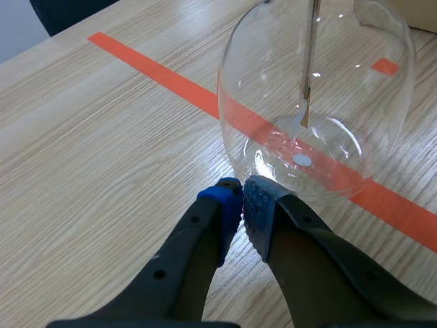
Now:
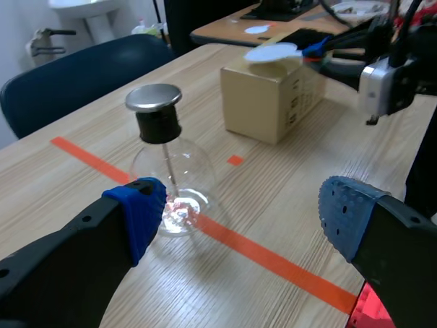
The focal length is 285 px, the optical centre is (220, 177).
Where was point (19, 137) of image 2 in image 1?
[49, 34]
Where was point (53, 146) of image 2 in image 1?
[92, 44]
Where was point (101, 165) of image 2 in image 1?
[157, 71]
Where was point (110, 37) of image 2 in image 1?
out of view
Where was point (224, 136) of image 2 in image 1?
[359, 29]
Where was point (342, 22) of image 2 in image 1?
out of view
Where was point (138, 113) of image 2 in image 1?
out of view
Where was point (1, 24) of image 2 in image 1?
out of view
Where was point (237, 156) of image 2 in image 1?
[391, 61]
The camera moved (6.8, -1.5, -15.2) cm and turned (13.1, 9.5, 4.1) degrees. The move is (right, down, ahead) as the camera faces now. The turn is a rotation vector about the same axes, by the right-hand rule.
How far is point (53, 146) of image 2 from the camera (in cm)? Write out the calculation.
Same point in image 1: (92, 44)
Lens distortion: small
Without the rotation = (92, 44) rotated by (-13.1, -9.5, -4.1) degrees = (35, 120)
Parallax in y = 120 − 146 = -26 px
Pixels from centre = 120 − 177 = -57 px
Depth = (focal length × move down − pixels from centre × move ahead) / parallax = (285 × (-1.5) − (-57) × (-15.2)) / (-26) = (-427.5 − 866.4) / (-26) = -1293.9 / (-26) = 49.8 cm
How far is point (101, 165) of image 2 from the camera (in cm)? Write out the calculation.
Same point in image 1: (157, 71)
Lens distortion: small
Without the rotation = (157, 71) rotated by (-13.1, -9.5, -4.1) degrees = (105, 143)
Parallax in y = 143 − 165 = -22 px
Pixels from centre = 143 − 177 = -34 px
Depth = (focal length × move down − pixels from centre × move ahead) / parallax = (285 × (-1.5) − (-34) × (-15.2)) / (-22) = (-427.5 − 516.8) / (-22) = -944.3 / (-22) = 42.9 cm
